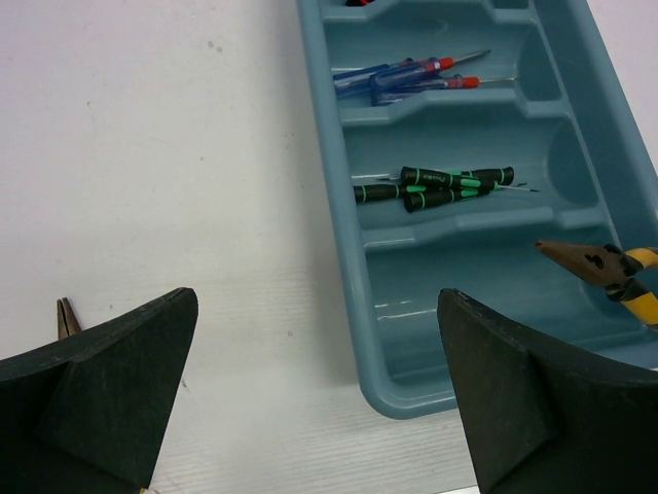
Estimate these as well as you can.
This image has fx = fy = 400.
1. In this picture, how far from the camera is the small metal nose @ (x=67, y=316)?
32.1 cm
2. What depth does the camera see the table @ (x=155, y=155) at?
37.8 cm
3. I want to know how far the thin screwdrivers @ (x=442, y=185) is from the camera.
39.3 cm
4. Which of point (x=585, y=420) and point (x=458, y=421) is the camera farther from?
point (x=458, y=421)
5. Depth estimate for point (x=557, y=321), please.
38.0 cm
6. Is point (x=153, y=54) out past 100 cm from the camera? Write 1 for yes and 0 for no.
0
